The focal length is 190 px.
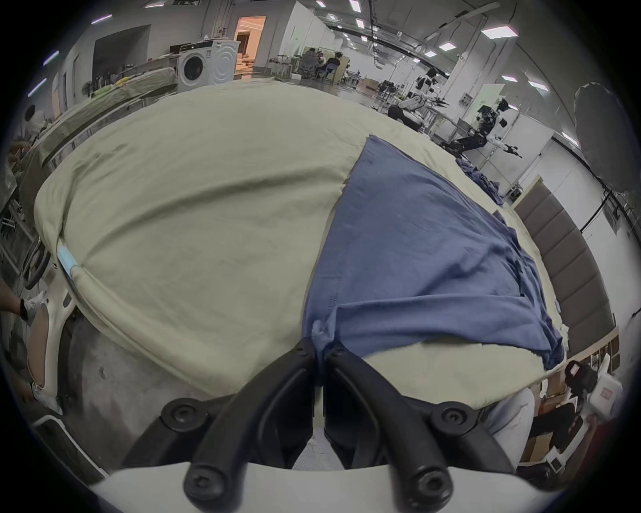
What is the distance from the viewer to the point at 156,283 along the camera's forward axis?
0.327ft

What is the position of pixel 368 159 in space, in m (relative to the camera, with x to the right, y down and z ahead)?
(0.077, -0.158, 0.274)

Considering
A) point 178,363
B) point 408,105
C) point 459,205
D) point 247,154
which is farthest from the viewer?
point 408,105

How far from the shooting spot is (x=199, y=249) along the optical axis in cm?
12.4

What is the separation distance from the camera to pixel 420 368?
4.74 inches

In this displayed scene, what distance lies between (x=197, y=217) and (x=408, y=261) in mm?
194

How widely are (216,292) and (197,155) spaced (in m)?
0.18

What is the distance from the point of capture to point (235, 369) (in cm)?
9.2

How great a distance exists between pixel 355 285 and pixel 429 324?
72 millimetres

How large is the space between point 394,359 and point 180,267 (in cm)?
17.1

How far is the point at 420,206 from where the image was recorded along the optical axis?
230 mm

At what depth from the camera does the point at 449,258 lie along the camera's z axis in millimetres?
183

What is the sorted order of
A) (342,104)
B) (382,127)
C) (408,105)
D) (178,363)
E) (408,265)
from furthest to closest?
1. (408,105)
2. (342,104)
3. (382,127)
4. (408,265)
5. (178,363)

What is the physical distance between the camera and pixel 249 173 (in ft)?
0.59

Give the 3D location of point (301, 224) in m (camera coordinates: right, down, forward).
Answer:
(-0.017, -0.029, 0.165)

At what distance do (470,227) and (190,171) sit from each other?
414mm

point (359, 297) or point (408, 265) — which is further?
point (408, 265)

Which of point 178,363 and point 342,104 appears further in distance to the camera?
point 342,104

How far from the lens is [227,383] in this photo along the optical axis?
0.09 meters

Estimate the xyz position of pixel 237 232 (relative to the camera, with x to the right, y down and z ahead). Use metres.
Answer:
(-0.066, -0.020, 0.141)

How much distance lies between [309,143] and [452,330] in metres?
0.31

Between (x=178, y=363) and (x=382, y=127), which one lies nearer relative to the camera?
(x=178, y=363)

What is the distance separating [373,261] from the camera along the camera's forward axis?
0.522ft
